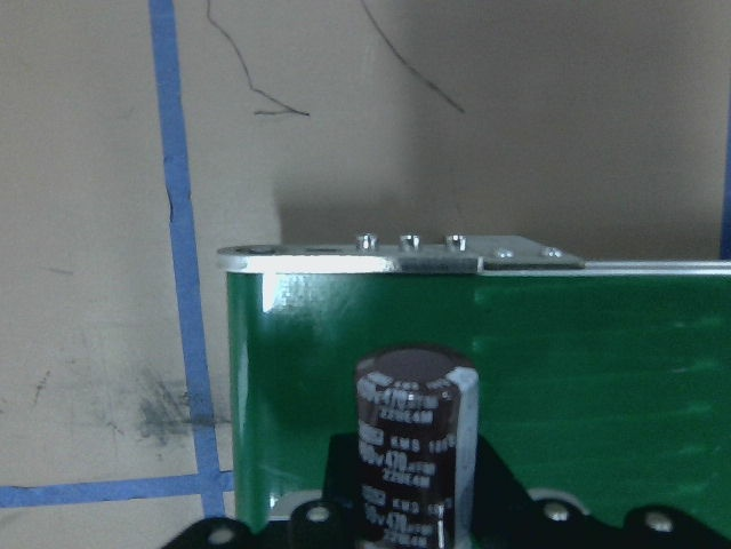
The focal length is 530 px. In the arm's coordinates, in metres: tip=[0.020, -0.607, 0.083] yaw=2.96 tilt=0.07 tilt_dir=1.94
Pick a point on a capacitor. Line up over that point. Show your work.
Capacitor: pixel (417, 391)
Where the gripper would land: (409, 466)
Gap right in the image ≈ -0.002 m
Gap up in the image ≈ 0.036 m
Image right, in the arm's axes = (cos(yaw), sin(yaw)) = (cos(2.96), sin(2.96)) = (-0.984, 0.181)
Image up, in the arm's axes = (-sin(yaw), cos(yaw)) = (-0.181, -0.984)
Move = gap right × image right + gap up × image up = -0.002 × (-0.984, 0.181) + 0.036 × (-0.181, -0.984) = (-0.005, -0.036) m
Target = tip + move = (0.020, -0.607) + (-0.005, -0.036) = (0.015, -0.643) m
Distance to move = √((-0.005)² + (-0.036)²) = 0.036 m
Lined up already (within 0.02 m)? 0.036 ≥ 0.02, so no
